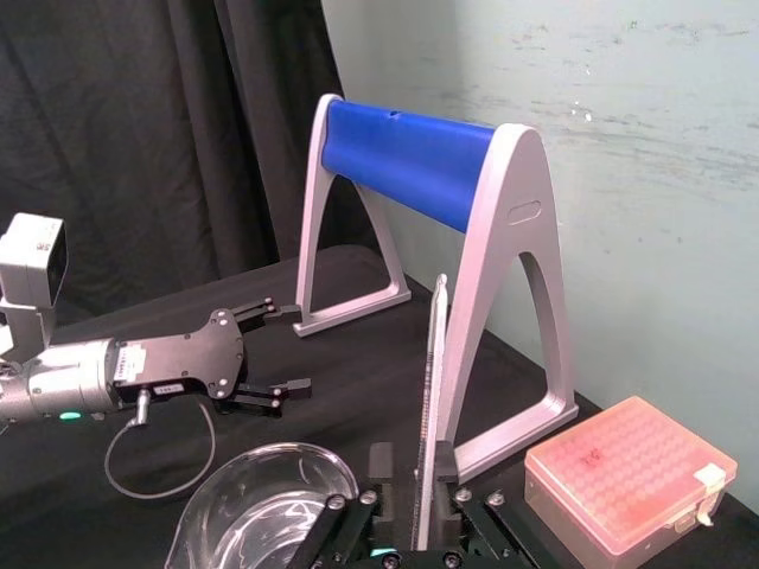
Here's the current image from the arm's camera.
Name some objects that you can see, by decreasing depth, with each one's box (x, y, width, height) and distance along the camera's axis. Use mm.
1. pink plastic box: [525, 397, 211, 172]; 305 mm
2. clear glass bowl: [165, 443, 193, 126]; 279 mm
3. blue and white stand: [294, 95, 284, 387]; 275 mm

